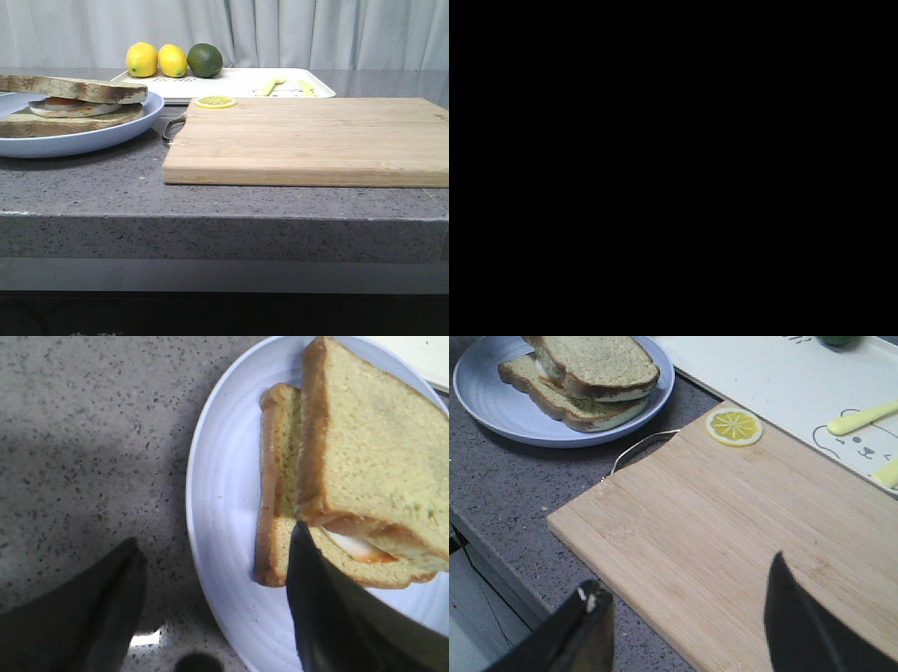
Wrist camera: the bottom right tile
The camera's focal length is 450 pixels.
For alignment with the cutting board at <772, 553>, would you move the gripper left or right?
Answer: right
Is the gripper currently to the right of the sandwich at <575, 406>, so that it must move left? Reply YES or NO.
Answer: YES
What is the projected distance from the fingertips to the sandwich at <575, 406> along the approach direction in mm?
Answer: 348 mm
